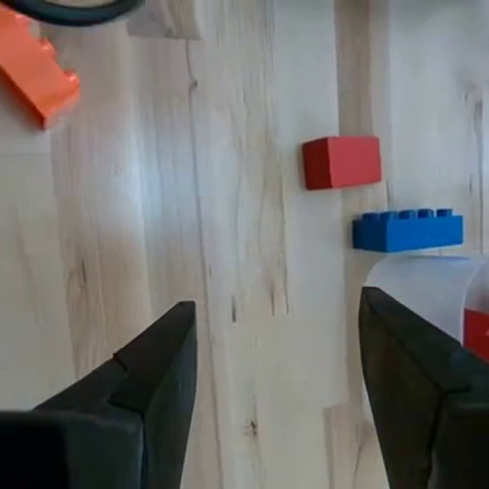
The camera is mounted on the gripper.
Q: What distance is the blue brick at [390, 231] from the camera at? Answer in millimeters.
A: Approx. 265 mm
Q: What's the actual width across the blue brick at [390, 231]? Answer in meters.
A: Approx. 0.027 m
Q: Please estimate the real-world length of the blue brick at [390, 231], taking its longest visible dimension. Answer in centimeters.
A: Approx. 7.0 cm
